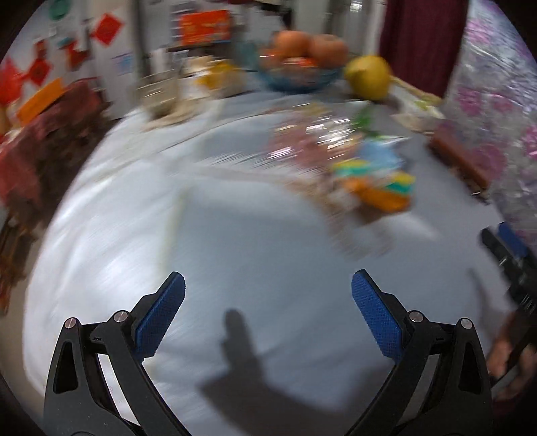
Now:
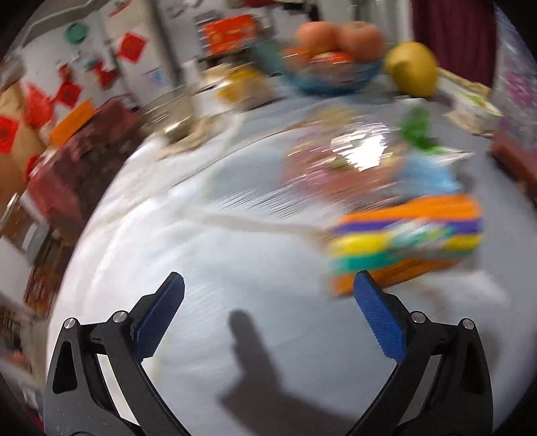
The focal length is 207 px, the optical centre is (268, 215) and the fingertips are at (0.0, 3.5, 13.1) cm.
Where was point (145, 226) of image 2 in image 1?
[138, 179]
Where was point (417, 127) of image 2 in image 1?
[362, 119]
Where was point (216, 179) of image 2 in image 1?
[204, 144]
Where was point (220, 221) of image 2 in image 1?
[211, 173]
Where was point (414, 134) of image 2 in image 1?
[363, 127]
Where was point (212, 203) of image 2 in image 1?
[203, 160]
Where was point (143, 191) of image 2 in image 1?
[133, 153]
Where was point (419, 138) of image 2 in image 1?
[368, 130]
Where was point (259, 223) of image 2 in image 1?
[244, 174]
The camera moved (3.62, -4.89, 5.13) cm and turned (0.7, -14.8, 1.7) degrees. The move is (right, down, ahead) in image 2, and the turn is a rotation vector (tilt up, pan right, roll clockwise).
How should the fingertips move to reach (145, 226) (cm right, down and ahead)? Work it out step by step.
Match in image 1: (138, 179)
Lens distortion: large, but it has little effect on this depth
With the camera's turn undone = (138, 179) rotated by (-0.7, 14.8, -1.7) degrees = (203, 188)
Parallax in x = 203 - 145 = 58 px
Pixels from centre = 203 - 268 = -65 px
Depth = (focal length * move right - pixels from centre * move ahead) / parallax = (207 * 3.62 - (-65) * 5.13) / 58 = (749.34 - (-333.45)) / 58 = 1082.79 / 58 = 18.7 cm
Right of the camera: about -12.8 cm
Down from the camera: about 1.1 cm
Offset = (right, down, depth) - fingertips = (-12.8, 1.1, 18.7) - (0.0, 3.5, 13.1) = (-12.8, -2.4, 5.6) cm
Between the fingers? no
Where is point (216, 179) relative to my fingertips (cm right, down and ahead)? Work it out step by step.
Match in image 1: (204, 144)
Lens distortion: too large to triangulate
Depth: about 21.9 cm
Right of the camera: about -5.8 cm
Down from the camera: about -4.0 cm
Offset = (right, down, depth) - fingertips = (-5.8, -4.0, 21.9) - (0.0, 3.5, 13.1) = (-5.8, -7.5, 8.8) cm
Between the fingers? no
